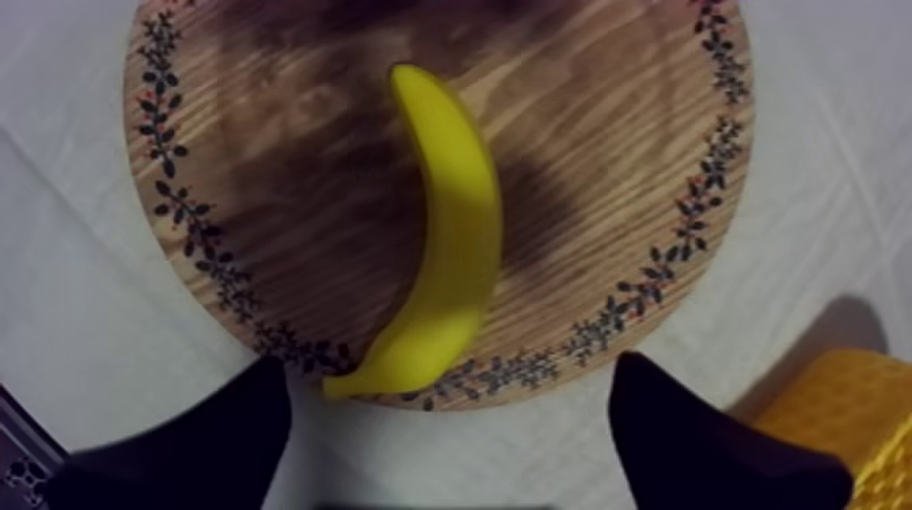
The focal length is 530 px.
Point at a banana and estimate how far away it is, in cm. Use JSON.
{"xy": [455, 244], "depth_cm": 20.3}
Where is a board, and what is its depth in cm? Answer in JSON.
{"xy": [272, 163], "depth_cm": 21.7}
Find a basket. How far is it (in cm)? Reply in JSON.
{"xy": [828, 408], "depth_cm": 24.4}
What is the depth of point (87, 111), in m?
0.197
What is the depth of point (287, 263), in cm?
22.6
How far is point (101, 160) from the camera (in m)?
0.203
